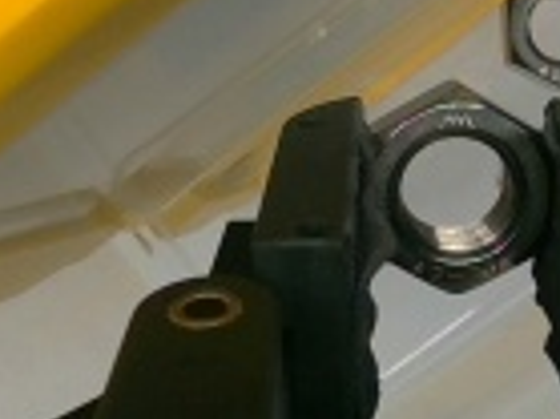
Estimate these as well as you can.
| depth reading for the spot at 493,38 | 37.8 cm |
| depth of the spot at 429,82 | 38.3 cm |
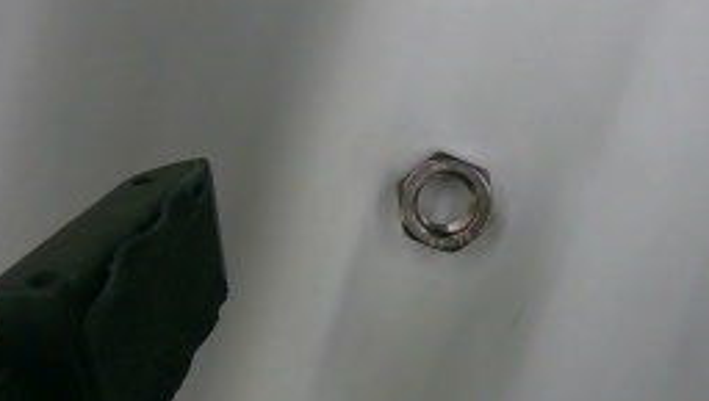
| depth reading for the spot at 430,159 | 13.4 cm |
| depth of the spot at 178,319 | 8.6 cm |
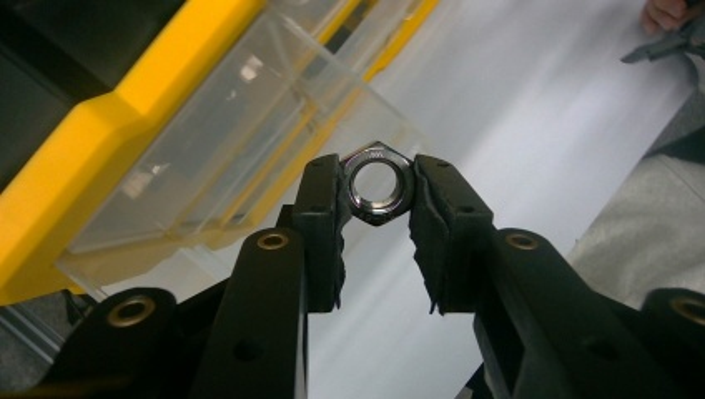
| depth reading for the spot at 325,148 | 42.3 cm |
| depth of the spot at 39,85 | 10.6 cm |
